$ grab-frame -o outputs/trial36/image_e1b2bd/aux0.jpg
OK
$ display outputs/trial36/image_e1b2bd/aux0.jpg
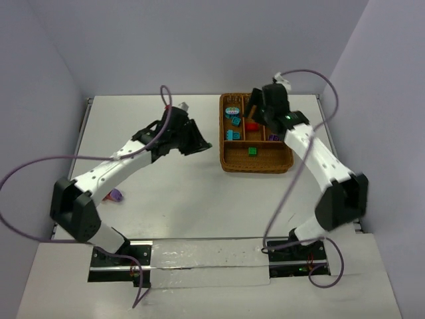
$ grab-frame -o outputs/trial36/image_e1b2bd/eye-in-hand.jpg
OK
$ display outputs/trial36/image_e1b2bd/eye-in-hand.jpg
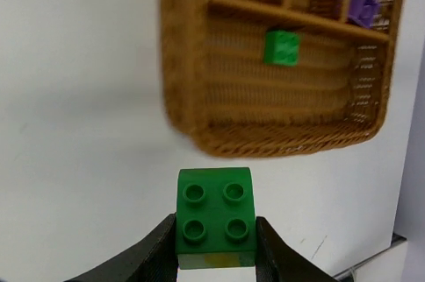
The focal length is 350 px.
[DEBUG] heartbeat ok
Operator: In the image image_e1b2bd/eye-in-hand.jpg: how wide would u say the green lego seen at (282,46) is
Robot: About 37 mm.
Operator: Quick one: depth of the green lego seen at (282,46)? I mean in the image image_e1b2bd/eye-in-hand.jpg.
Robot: About 355 mm.
